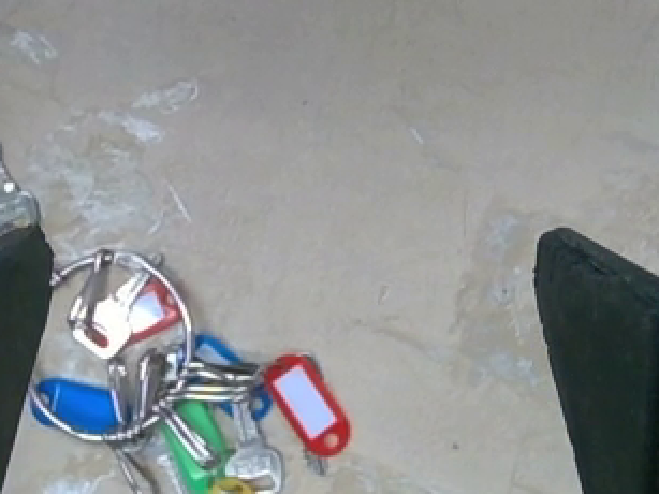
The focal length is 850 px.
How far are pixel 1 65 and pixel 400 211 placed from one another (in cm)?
20.8

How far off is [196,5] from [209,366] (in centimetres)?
17.1

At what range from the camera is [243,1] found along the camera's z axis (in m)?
0.396

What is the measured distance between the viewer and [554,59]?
38.6 centimetres

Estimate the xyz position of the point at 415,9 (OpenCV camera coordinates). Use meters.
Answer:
(0.040, -0.112, 0.391)

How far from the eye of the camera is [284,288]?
38.9 cm

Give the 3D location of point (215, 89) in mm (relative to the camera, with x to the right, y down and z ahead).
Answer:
(-54, -75, 395)

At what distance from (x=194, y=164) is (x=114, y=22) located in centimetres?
8.2

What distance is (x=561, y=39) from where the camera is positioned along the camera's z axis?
386 millimetres

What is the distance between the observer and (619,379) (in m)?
0.116

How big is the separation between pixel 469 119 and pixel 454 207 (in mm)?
41

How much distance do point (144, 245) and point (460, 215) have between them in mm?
146

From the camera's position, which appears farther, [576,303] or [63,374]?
[63,374]

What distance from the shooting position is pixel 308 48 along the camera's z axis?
1.290 ft

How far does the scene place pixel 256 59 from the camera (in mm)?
395

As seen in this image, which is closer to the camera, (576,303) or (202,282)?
(576,303)

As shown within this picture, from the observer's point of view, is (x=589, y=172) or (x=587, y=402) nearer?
(x=587, y=402)

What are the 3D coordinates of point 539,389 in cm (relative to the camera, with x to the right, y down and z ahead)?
(9.1, 6.1, 38.1)

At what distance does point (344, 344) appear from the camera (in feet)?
1.268

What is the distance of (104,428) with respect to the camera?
1.277ft

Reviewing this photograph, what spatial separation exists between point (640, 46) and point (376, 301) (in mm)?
168
